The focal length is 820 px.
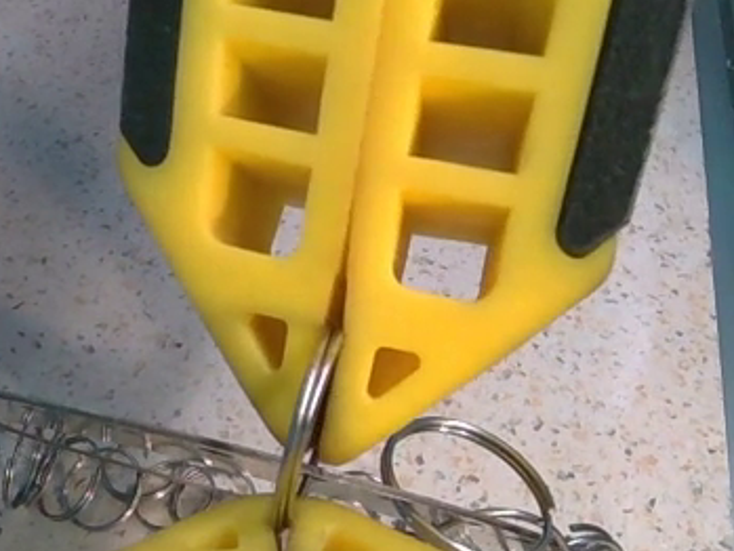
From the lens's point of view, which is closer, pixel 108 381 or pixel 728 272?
pixel 108 381

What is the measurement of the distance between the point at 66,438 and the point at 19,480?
1.7 centimetres

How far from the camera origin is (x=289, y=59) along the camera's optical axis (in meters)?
0.082

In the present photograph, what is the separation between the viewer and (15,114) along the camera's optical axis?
32.1 cm

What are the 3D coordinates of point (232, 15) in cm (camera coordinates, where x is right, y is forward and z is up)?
(-1.3, 8.0, 2.6)

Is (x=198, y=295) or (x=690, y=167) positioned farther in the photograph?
(x=690, y=167)

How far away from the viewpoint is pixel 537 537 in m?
0.213

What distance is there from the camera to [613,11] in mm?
74

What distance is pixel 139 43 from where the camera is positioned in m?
0.082

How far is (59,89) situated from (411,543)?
0.308 meters

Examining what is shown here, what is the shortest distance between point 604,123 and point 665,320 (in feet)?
0.766

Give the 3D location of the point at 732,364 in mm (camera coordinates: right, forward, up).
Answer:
(123, 293, -30)

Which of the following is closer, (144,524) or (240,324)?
(240,324)

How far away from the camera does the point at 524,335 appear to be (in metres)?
0.085

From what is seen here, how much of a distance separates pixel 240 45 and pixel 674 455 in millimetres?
217

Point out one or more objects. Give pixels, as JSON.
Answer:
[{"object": "keyring", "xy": [83, 470]}]

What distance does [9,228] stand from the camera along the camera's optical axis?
0.277 meters

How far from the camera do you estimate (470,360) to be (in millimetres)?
86
